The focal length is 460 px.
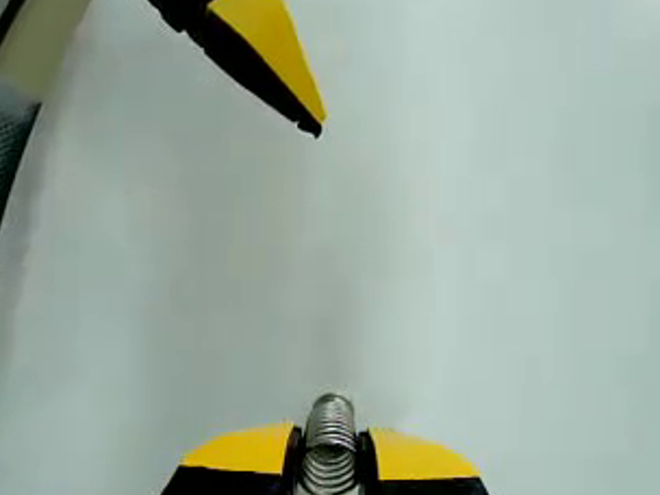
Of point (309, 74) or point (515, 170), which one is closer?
point (309, 74)

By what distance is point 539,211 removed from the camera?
20.0 cm

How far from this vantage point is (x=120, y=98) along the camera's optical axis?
0.22 metres

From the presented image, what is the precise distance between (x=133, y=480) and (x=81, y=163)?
159 millimetres

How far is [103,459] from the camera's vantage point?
180 mm

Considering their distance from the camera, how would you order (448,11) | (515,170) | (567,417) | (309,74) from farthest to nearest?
(448,11), (515,170), (567,417), (309,74)

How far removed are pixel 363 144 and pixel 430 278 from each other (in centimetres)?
6.9

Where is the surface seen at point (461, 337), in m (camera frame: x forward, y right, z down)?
(0.189, 0.056, 0.039)

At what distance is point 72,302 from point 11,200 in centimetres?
7.4

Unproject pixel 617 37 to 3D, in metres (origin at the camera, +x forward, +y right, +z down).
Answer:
(0.223, 0.180, -0.125)

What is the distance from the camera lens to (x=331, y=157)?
8.22 inches

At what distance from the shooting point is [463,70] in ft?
0.71

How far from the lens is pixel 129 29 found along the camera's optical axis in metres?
0.23

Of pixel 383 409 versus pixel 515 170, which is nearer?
pixel 383 409

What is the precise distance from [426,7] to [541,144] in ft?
0.33

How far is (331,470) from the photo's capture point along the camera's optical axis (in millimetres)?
104

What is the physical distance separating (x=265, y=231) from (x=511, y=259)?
110mm

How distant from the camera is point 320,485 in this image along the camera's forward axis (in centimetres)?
10.2

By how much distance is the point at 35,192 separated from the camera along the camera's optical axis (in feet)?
0.69

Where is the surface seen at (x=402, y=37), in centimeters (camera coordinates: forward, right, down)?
(22.3, 3.9, -11.0)

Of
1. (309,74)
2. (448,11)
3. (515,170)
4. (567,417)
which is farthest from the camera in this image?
(448,11)

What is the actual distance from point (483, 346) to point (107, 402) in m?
0.17

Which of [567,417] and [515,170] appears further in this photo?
[515,170]
